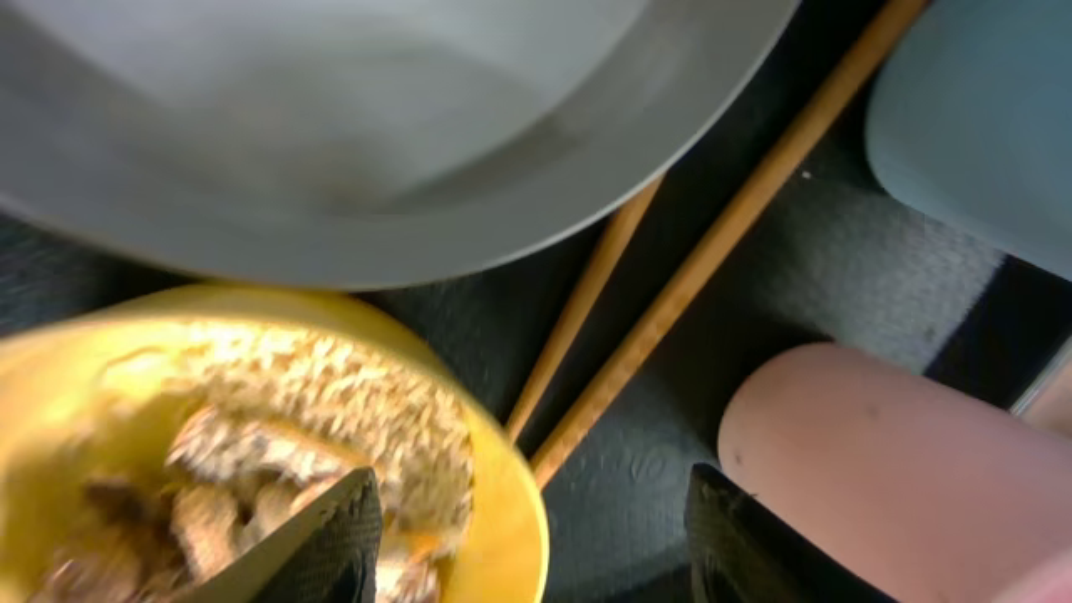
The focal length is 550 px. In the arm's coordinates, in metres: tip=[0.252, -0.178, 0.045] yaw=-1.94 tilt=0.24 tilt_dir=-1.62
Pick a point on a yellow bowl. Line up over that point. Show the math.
Yellow bowl: at (57, 392)
Going straight down, the gripper lands at: (487, 354)
Gap right in the image ≈ -0.077 m
Gap up in the image ≈ 0.019 m (measured in the arm's xy plane; from this camera angle, the point appears below the landing spot)
Image right, in the arm's axes = (cos(yaw), sin(yaw)) = (cos(-1.94), sin(-1.94)) = (-0.361, -0.933)
Image up, in the arm's axes = (-sin(yaw), cos(yaw)) = (0.933, -0.361)
Move = gap right · image right + gap up · image up = -0.077 · (-0.361, -0.933) + 0.019 · (0.933, -0.361) = (0.046, 0.065) m
New position = tip + move = (0.252, -0.178) + (0.046, 0.065) = (0.298, -0.113) m
Length of the move = √(0.046² + 0.065²) = 0.080 m
Lined up already (within 0.02 m)? 0.080 ≥ 0.02, so no
